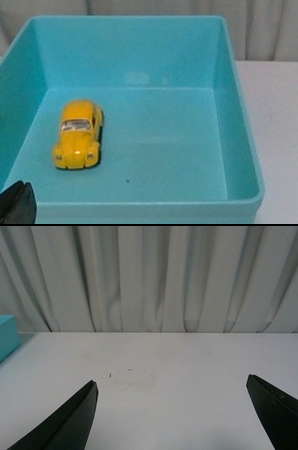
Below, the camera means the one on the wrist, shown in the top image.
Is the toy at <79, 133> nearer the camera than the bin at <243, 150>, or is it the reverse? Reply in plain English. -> In the comparison between the toy at <79, 133> and the bin at <243, 150>, the closer to the camera is the bin.
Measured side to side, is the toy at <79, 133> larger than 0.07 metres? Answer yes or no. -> No.
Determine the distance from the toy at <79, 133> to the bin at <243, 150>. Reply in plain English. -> Measured in 3D, the distance from the toy at <79, 133> to the bin at <243, 150> is 18.6 centimetres.
